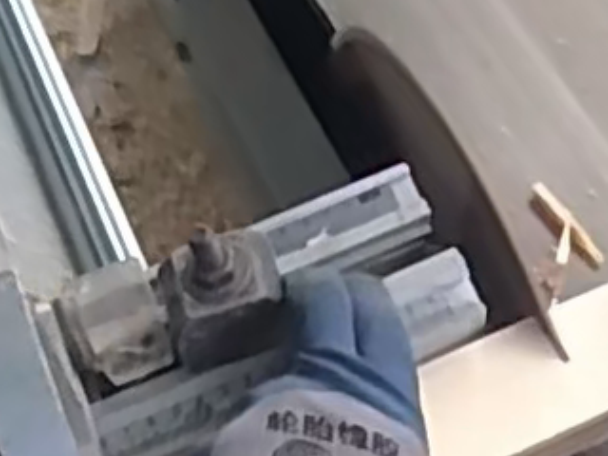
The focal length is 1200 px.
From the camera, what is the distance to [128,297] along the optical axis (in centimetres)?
47.6

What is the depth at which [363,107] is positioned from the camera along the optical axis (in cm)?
64.1

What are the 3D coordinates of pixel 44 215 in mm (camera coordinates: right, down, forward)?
(-153, -7, 722)

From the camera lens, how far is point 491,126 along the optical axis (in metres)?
0.598

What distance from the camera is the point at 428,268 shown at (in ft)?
1.596

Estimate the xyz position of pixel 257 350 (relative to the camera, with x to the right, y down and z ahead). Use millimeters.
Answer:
(-17, 47, 463)

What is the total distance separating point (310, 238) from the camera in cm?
49.8

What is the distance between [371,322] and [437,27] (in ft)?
0.819

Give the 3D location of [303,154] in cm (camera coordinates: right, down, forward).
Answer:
(0.0, -4.0, 66.5)

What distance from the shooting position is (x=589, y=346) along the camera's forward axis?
488 millimetres

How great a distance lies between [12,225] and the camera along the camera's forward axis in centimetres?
71.8

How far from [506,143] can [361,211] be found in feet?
0.396

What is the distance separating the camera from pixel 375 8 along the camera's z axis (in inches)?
25.66

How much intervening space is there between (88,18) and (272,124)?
0.926ft

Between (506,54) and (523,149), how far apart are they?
6.3 centimetres

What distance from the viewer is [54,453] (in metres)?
0.326
